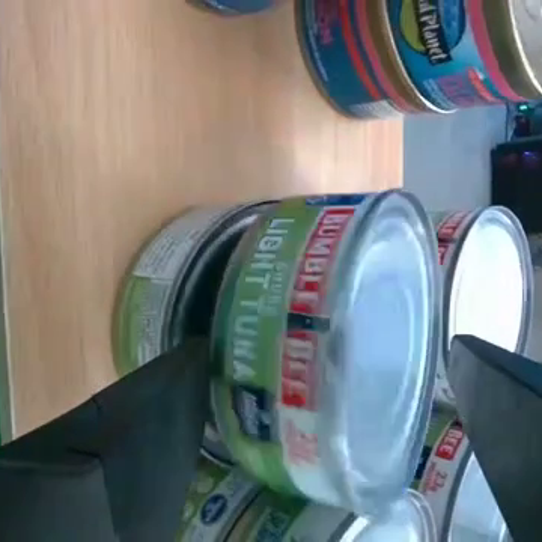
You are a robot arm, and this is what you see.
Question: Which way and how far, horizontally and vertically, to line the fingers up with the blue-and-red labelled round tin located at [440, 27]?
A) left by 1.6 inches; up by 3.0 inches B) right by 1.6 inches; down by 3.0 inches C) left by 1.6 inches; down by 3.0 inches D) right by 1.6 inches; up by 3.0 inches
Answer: D

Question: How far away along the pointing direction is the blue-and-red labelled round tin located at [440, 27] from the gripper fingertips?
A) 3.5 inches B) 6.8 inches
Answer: A

